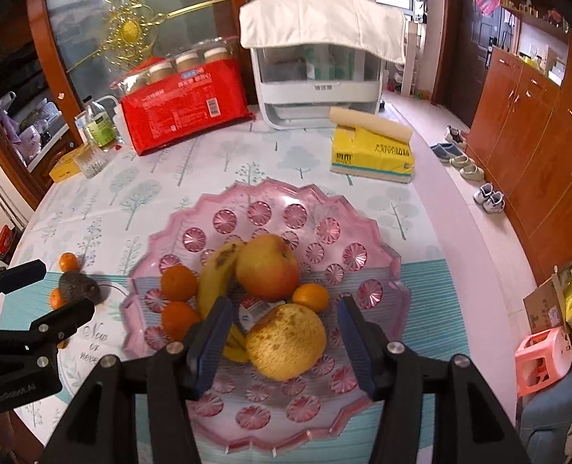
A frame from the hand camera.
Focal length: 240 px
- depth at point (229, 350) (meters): 0.206
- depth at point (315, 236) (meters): 0.272
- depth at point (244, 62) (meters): 0.485
